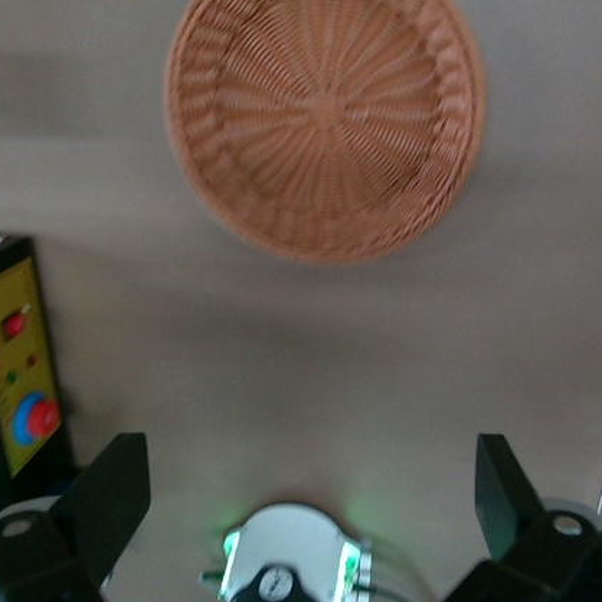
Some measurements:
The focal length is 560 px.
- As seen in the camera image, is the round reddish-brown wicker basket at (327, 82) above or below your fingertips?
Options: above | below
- above
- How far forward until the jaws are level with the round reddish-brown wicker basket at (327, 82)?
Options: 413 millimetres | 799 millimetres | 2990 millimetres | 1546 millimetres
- 413 millimetres
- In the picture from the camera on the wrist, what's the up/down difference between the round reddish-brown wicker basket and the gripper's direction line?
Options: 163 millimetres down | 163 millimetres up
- 163 millimetres up
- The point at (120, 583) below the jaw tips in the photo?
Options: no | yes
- yes
